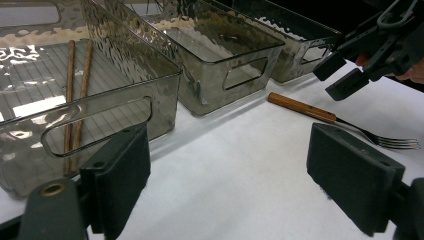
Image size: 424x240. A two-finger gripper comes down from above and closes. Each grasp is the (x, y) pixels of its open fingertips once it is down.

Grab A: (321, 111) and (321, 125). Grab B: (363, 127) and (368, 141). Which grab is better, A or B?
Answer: A

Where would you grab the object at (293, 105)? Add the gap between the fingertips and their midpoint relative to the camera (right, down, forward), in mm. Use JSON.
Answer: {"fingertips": [[308, 125], [310, 103]], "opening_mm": 61, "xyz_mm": [144, -9, 316]}

